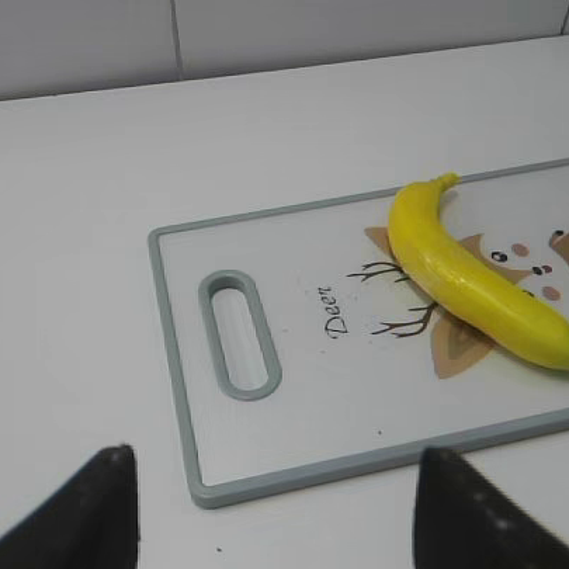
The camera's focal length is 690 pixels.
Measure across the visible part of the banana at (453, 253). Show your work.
Real size ≈ 16.0 cm
Endpoints: (403, 187), (541, 367)
Size in the image = √((541 - 403)² + (367 - 187)²) = 227 px
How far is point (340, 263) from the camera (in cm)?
49.3
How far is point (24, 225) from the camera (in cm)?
53.6
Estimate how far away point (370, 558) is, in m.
0.36
